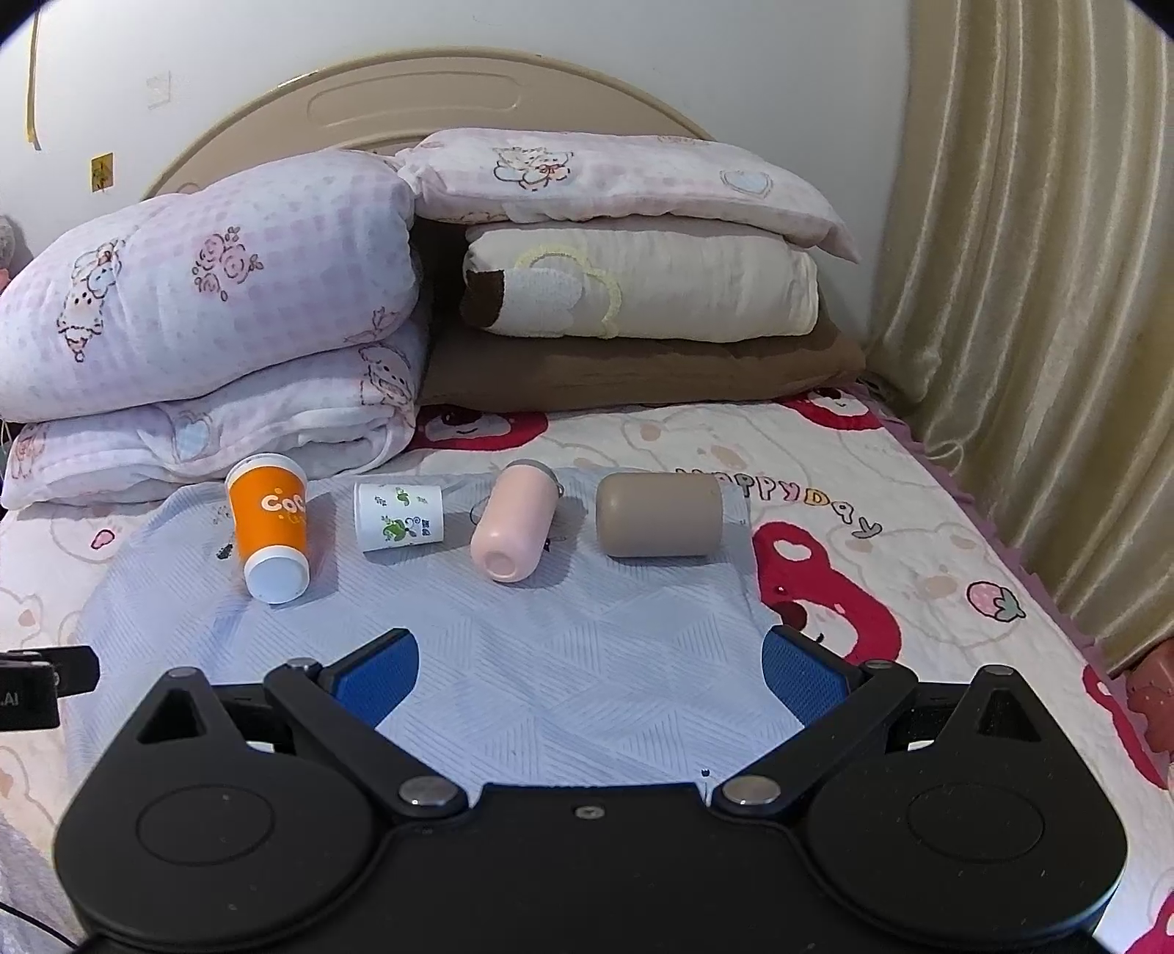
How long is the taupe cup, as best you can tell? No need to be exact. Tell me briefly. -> The overall length of the taupe cup works out to 112 mm.
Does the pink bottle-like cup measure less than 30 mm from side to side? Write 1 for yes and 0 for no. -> 0
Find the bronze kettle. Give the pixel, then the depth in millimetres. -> This photo doesn't show any bronze kettle.
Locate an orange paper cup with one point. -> (268,525)
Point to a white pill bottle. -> This photo doesn't show any white pill bottle.
